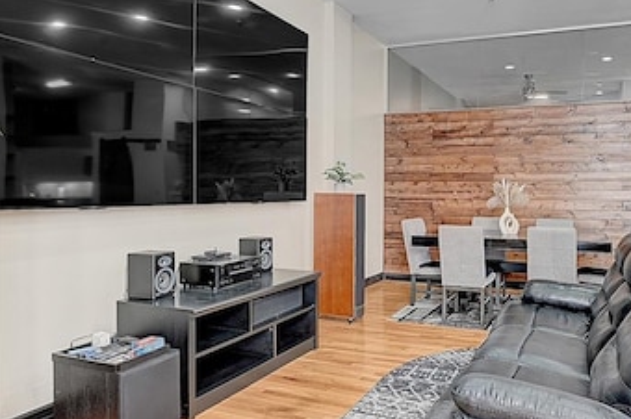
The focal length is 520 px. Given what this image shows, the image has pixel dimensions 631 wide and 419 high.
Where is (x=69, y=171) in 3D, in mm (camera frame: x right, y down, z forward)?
(-1223, -202, 2953)

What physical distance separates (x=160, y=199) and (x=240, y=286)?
753mm

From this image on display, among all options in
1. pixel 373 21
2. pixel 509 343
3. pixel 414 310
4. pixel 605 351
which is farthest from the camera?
pixel 373 21

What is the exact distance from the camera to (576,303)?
2994 millimetres

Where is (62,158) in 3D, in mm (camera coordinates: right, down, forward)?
(-1240, -264, 2911)

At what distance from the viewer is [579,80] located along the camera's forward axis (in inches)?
226

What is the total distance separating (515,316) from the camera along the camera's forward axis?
2.96 meters

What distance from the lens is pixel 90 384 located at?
2.74 m

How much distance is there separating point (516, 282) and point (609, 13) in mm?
3206

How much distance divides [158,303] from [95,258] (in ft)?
1.51

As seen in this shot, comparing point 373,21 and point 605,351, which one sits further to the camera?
point 373,21

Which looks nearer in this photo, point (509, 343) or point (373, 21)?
point (509, 343)

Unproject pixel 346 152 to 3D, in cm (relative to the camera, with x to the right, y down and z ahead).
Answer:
(39, -64, 586)

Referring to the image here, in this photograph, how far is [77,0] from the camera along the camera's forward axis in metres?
2.96

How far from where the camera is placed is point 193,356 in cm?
297

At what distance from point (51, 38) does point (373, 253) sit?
4.66 metres

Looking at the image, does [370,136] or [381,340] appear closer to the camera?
[381,340]

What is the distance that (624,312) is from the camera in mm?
2105

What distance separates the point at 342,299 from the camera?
4.93 meters

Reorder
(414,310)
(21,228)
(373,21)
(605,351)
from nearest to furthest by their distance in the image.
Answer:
(605,351), (21,228), (414,310), (373,21)

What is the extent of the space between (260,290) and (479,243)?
6.95 ft

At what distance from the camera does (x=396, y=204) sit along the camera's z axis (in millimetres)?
6975

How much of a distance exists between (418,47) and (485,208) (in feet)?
7.74
